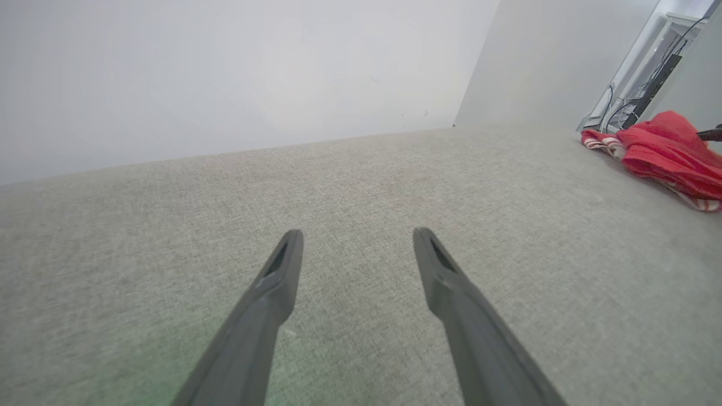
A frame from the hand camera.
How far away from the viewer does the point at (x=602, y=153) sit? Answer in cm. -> 35.8 cm.
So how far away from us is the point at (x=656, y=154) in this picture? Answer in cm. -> 31.2 cm.
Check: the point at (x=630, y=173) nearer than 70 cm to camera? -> Yep.
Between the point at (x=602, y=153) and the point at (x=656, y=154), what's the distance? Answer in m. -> 0.056 m.
